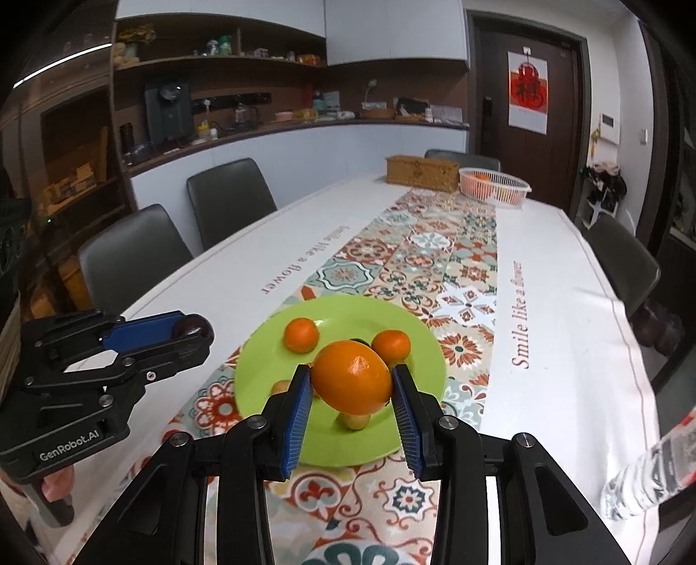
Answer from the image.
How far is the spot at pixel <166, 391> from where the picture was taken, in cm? 25.4 cm
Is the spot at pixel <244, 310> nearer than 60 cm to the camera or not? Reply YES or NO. YES
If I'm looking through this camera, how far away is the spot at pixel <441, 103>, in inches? 59.3 in
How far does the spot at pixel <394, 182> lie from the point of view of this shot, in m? 0.898 m
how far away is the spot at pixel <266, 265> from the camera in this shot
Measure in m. 0.471 m
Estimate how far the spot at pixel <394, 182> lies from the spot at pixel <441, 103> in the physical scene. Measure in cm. 128.7 cm
